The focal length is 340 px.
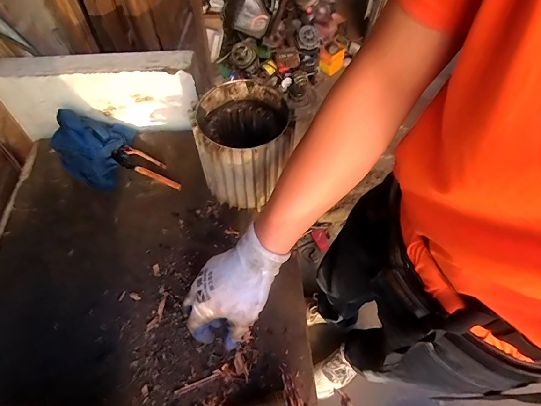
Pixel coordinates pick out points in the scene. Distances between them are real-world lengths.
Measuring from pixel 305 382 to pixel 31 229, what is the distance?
46.0 cm

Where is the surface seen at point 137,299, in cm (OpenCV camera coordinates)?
(-19.0, 13.8, 49.3)

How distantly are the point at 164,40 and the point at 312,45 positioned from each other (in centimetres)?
71.5

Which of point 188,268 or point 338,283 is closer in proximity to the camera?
point 188,268

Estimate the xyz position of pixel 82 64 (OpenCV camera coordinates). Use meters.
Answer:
(-0.304, -0.225, 0.556)

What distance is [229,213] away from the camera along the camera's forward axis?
22.37 inches

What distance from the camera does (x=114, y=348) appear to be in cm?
45.9

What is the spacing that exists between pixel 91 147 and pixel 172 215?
0.175 meters

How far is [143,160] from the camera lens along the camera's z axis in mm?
600

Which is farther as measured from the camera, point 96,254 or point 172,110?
point 172,110

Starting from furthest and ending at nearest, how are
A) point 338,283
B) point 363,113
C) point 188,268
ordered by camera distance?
point 338,283, point 188,268, point 363,113

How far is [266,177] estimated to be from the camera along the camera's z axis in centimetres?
50.1

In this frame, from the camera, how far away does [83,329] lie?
18.38 inches

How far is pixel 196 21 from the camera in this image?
107.9 cm

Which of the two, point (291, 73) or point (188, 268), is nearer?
point (188, 268)

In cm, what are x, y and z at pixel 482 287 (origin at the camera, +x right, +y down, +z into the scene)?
(19.5, 7.8, 31.6)

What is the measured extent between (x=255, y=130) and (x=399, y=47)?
0.856ft

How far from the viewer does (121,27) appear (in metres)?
0.807

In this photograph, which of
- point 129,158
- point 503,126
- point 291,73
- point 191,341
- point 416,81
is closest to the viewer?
point 503,126

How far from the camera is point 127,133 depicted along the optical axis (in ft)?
2.038

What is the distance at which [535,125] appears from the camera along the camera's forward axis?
0.196 meters

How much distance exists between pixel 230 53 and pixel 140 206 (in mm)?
1056

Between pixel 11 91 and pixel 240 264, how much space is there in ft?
1.603
